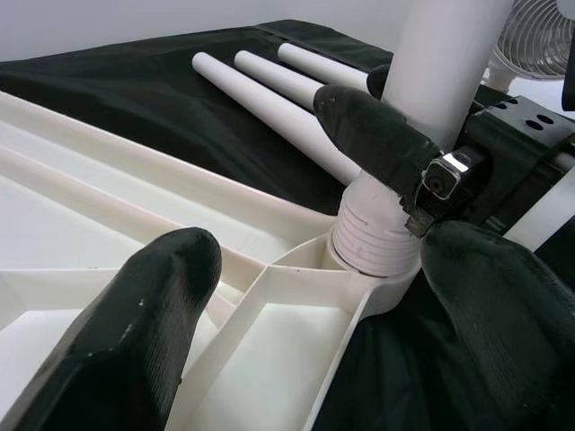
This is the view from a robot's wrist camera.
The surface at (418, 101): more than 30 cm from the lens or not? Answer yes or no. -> no
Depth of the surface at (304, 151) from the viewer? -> 32.6 cm
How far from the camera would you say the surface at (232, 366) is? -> 17.5 cm
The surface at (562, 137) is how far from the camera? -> 12.5 cm
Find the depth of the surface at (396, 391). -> 17.6 cm
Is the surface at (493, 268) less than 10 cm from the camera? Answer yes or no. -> yes
